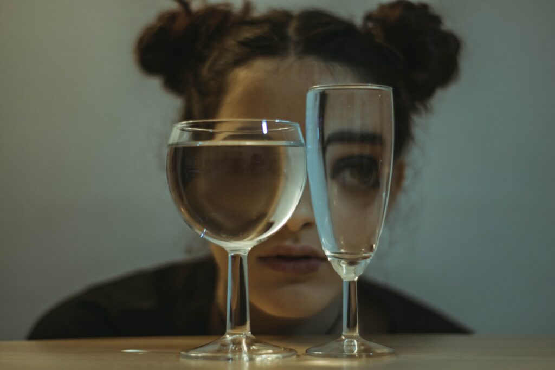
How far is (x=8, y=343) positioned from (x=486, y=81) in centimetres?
81

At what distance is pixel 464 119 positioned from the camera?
1113 mm

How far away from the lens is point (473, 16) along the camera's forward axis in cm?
112

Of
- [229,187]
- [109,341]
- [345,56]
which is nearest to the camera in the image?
[229,187]

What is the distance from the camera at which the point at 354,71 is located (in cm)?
110

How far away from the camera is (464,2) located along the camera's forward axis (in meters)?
1.12

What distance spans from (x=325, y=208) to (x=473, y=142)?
57cm

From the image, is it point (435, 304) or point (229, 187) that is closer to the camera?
point (229, 187)

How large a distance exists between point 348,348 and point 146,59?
662 millimetres

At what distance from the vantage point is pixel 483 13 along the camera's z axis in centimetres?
112

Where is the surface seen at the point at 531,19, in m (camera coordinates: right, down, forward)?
(0.42, -0.27, 1.13)

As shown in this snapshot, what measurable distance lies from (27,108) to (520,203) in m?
0.81

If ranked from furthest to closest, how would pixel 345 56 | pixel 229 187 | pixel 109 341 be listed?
pixel 345 56 > pixel 109 341 > pixel 229 187

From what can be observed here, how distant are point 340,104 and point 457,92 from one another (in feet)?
1.85

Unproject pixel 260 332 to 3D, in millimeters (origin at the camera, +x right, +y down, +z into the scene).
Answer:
(-27, 239, 1108)

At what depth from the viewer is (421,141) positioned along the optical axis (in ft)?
3.67

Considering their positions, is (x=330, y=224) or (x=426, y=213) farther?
(x=426, y=213)

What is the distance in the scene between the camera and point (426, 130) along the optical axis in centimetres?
111

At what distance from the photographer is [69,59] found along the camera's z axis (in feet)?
3.59

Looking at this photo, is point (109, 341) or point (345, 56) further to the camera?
point (345, 56)

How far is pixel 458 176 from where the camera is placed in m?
1.12

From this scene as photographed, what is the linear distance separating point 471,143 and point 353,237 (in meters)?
0.57

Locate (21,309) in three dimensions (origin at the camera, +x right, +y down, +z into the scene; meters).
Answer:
(-0.41, 0.20, 1.10)
